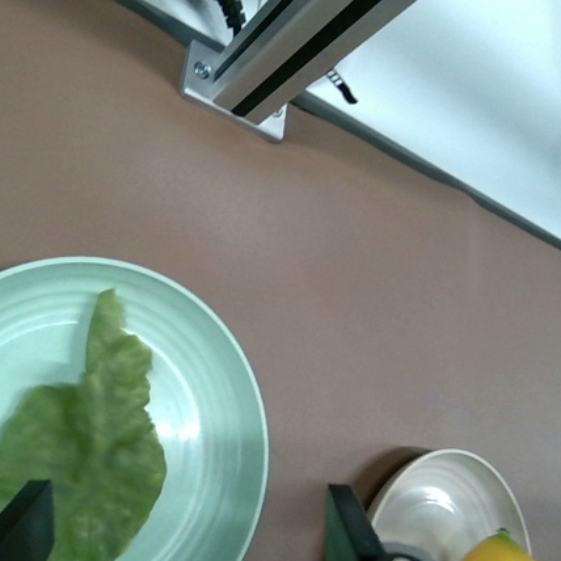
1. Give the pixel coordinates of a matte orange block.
Not in frame.
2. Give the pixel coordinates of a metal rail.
(283, 54)
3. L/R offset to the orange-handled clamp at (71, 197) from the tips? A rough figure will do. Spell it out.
No orange-handled clamp in this image.
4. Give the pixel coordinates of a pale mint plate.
(218, 380)
